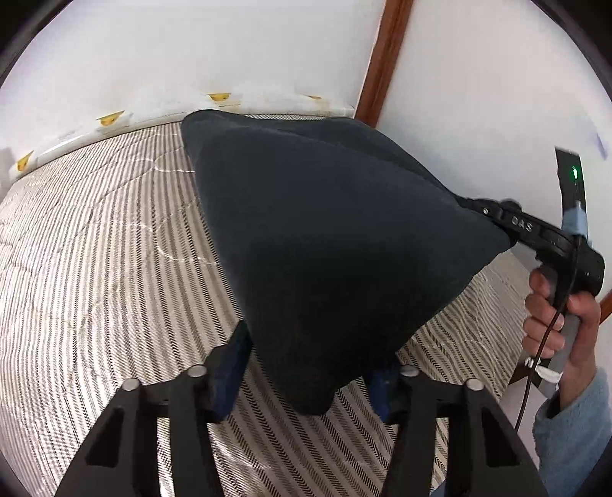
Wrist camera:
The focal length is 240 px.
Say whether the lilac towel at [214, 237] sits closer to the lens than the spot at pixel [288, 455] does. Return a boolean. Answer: I can't find the lilac towel in this picture.
Compute the depth of the spot at pixel [141, 137] in camera coordinates. Answer in a sentence. Answer: It's roughly 29.6 cm from the lens.
At which pixel can you see a striped mattress, and how far away, in centimeters? Answer: [107, 245], 15.1 cm
Depth estimate for the spot at pixel [223, 360], please. Tell me briefly. Answer: Estimated at 8.4 cm.
